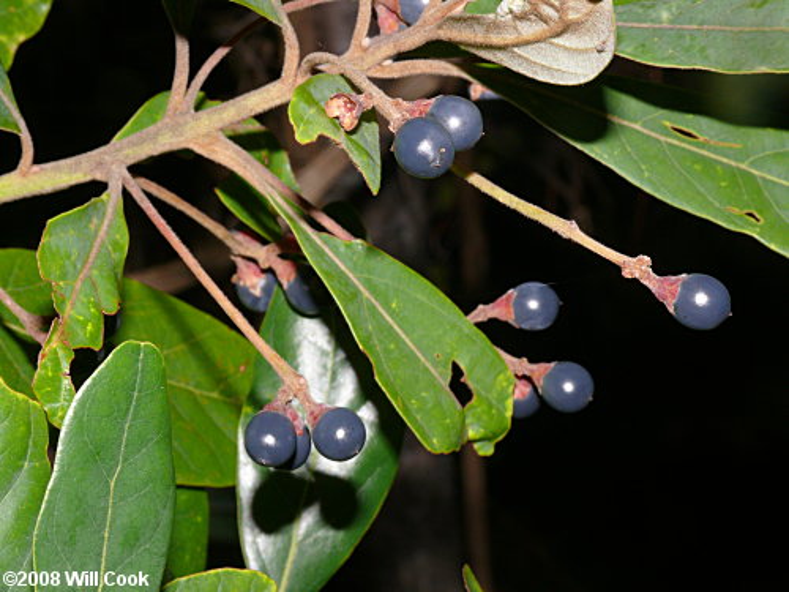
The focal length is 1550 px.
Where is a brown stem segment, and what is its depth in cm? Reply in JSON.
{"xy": [218, 296], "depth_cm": 26.9}
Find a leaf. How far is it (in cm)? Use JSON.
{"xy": [414, 341], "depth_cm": 26.7}
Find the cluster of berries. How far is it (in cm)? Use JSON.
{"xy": [299, 439], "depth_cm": 27.3}
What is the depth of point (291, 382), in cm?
26.8
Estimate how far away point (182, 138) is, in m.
0.27
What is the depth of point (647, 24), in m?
0.27
